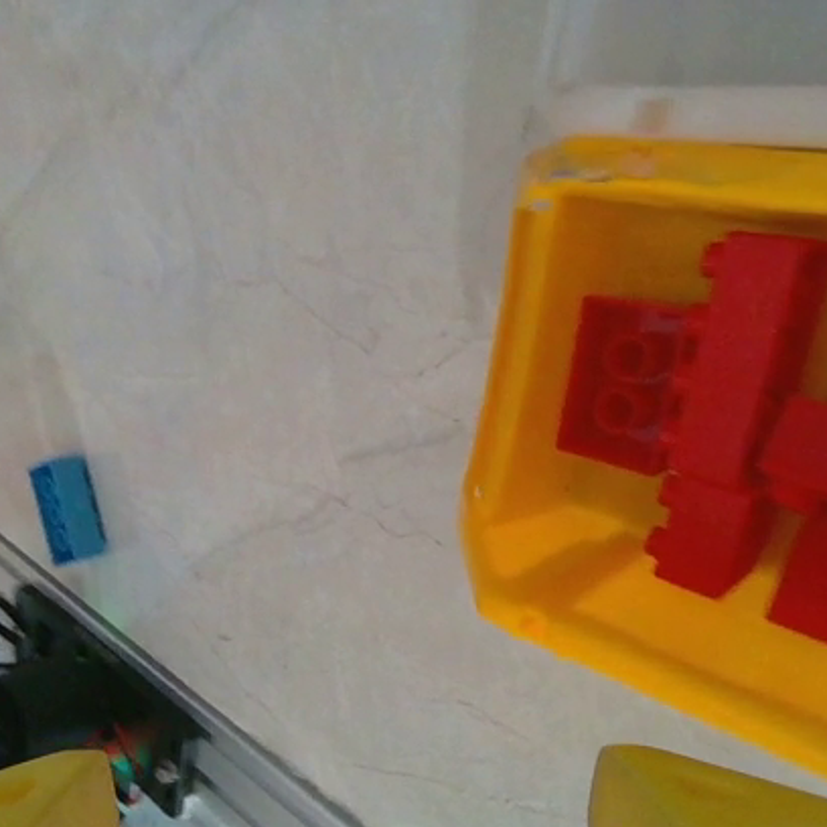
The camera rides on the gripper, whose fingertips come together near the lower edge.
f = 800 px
[request] In order to align with the red bricks seen at x=773, y=426, should the arm translate left or right?
[reply] Right
[request] By how much should the gripper move forward to bring its tips level with the red bricks seen at x=773, y=426?
[reply] Approximately 0.13 meters
